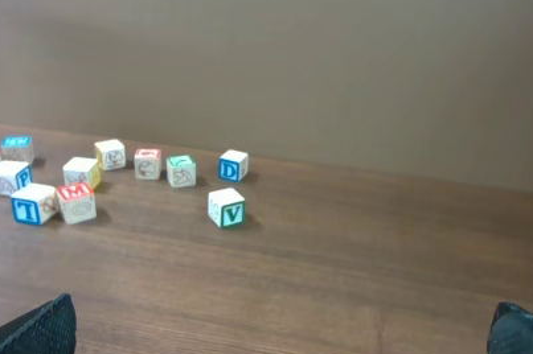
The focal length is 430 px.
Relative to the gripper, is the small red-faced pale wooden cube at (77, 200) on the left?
yep
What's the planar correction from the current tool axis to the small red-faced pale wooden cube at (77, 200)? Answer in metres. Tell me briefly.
Go 0.21 m to the left and 0.14 m down.
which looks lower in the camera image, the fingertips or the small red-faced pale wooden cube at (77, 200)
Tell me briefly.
In the camera image, the fingertips appear lower than the small red-faced pale wooden cube at (77, 200).
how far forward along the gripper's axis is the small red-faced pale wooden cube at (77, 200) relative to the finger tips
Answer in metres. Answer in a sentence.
Depth-wise, along the approach, the small red-faced pale wooden cube at (77, 200) lies in front of the fingers by 0.30 m.
